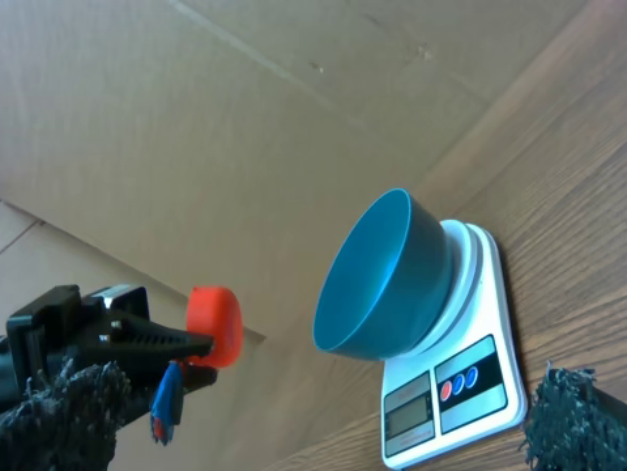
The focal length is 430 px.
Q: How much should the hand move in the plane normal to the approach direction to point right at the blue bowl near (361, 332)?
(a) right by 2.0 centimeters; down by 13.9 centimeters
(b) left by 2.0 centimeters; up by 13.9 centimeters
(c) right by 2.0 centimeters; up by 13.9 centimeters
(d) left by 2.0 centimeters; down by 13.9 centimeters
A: a
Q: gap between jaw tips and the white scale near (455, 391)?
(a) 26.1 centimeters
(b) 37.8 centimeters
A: a
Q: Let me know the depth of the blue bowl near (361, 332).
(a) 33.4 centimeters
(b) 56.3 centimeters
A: a
